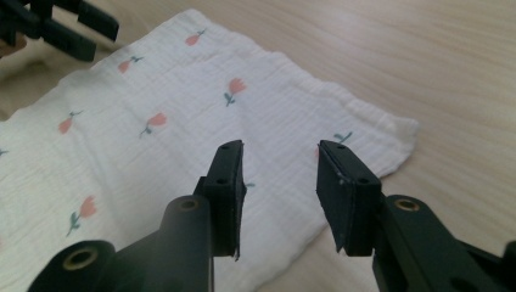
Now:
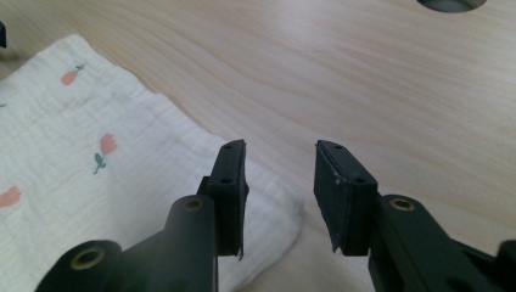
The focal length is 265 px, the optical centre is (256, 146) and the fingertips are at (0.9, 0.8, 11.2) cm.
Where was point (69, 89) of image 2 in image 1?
[195, 48]
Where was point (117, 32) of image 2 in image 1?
[230, 8]
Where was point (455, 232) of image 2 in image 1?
out of view
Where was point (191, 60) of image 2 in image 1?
[300, 29]
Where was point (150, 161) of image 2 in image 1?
[274, 99]
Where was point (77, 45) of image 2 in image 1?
[196, 17]
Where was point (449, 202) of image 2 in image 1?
out of view
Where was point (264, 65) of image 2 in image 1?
[366, 35]
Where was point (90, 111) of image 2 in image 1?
[216, 63]
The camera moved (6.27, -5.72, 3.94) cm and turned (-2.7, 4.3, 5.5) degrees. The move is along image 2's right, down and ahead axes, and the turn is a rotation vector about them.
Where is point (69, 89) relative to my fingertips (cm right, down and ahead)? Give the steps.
Match in image 1: (195, 48)
Lens distortion: small
Without the rotation = (195, 48) rotated by (2.7, -4.3, -5.5) degrees = (162, 39)
Disparity in x = 162 − 69 = 93 px
Pixels from centre = 162 − 256 = -94 px
Depth = (focal length × move right − pixels from centre × move ahead) ÷ disparity = (265 × 6.27 − (-94) × 3.94) ÷ 93 = (1661.55 − (-370.36)) ÷ 93 = 2031.91 ÷ 93 = 21.8 cm
Right of the camera ≈ -15.6 cm
Down from the camera ≈ -4.8 cm
From the fingertips = (right, down, depth) − fingertips = (-15.6, -4.8, 21.8) − (0.9, 0.8, 11.2) = (-16.5, -5.6, 10.6) cm
Would closing now pinch that exact spot? no
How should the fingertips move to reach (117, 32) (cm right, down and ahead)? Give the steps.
Match in image 1: (230, 8)
Lens distortion: small
Without the rotation = (230, 8) rotated by (2.7, -4.3, -5.5) degrees = (194, -6)
Disparity in x = 194 − 117 = 77 px
Pixels from centre = 194 − 256 = -62 px
Depth = (focal length × move right − pixels from centre × move ahead) ÷ disparity = (265 × 6.27 − (-62) × 3.94) ÷ 77 = (1661.55 − (-244.28)) ÷ 77 = 1905.83 ÷ 77 = 24.8 cm
Right of the camera ≈ -13.2 cm
Down from the camera ≈ -10.8 cm
From the fingertips = (right, down, depth) − fingertips = (-13.2, -10.8, 24.8) − (0.9, 0.8, 11.2) = (-14.1, -11.6, 13.6) cm
Would closing now pinch that exact spot? no
